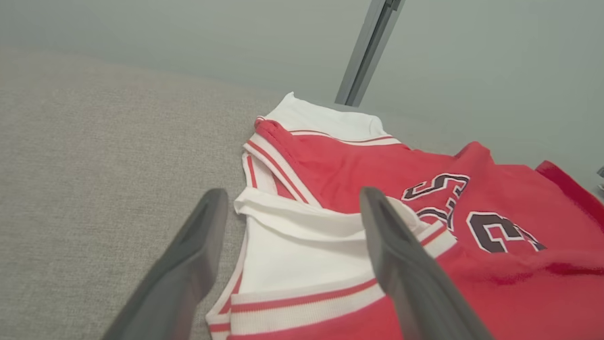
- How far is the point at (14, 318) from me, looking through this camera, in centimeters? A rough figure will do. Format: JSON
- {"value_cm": 14}
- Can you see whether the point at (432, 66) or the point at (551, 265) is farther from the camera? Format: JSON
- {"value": "point at (432, 66)"}
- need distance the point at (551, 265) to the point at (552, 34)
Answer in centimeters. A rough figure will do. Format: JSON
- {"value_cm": 74}
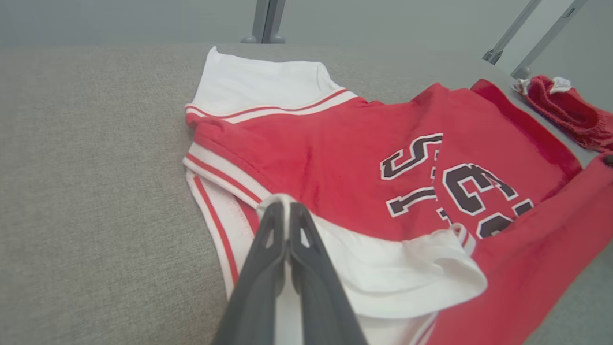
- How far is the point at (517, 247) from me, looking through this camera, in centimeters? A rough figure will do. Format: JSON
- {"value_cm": 19}
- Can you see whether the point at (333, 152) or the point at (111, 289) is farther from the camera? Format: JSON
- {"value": "point at (333, 152)"}
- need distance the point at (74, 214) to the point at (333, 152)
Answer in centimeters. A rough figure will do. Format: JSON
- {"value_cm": 16}
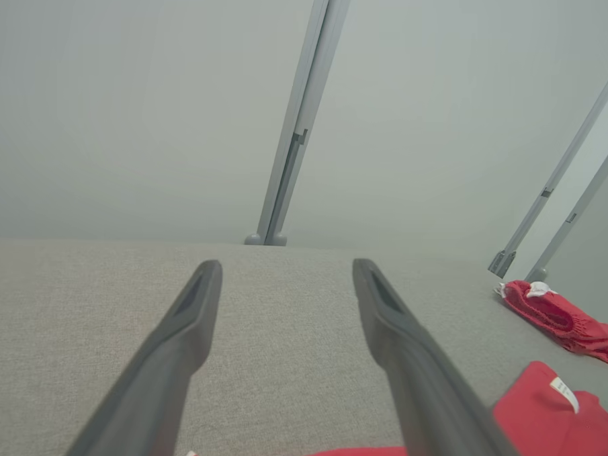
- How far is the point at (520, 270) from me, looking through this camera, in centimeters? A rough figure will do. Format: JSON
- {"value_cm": 118}
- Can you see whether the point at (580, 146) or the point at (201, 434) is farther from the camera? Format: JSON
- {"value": "point at (580, 146)"}
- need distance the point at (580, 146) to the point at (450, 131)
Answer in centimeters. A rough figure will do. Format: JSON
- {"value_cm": 55}
